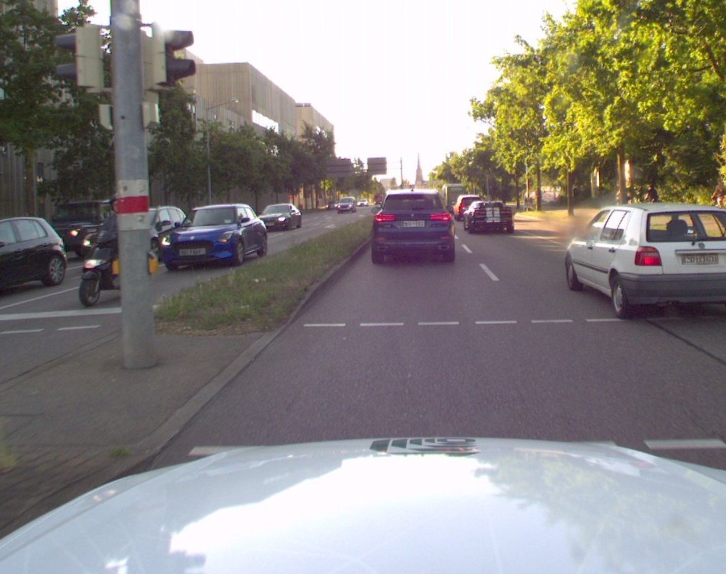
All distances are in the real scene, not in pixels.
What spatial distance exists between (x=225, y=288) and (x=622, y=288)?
553cm

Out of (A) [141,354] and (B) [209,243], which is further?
(B) [209,243]

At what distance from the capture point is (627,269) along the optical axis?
7.33 meters

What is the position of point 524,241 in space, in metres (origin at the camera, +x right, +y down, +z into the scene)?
(5.30, -1.48, 20.81)

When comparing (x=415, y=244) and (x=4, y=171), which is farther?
(x=4, y=171)

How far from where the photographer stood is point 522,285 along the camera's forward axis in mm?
11005

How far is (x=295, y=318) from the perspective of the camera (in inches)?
335

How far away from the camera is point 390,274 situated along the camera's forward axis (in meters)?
13.1

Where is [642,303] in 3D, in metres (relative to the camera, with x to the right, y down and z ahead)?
(3.16, 0.18, 7.13)

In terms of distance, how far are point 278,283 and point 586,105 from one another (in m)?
18.4

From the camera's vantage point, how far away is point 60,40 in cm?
547

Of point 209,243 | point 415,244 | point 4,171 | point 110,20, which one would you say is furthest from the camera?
point 4,171

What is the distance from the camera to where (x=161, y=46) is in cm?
585

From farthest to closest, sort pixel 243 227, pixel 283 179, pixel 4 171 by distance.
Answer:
pixel 283 179, pixel 4 171, pixel 243 227

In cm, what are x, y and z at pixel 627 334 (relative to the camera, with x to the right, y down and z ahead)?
(290, 50, 695)

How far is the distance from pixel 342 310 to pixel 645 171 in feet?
122

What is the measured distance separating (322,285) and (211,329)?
11.0 ft

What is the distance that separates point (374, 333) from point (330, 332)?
50cm

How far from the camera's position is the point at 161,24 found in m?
5.87

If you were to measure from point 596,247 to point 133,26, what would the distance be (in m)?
6.29

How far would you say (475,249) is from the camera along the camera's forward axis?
18.7 m

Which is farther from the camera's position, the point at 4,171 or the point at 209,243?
the point at 4,171

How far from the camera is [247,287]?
966cm
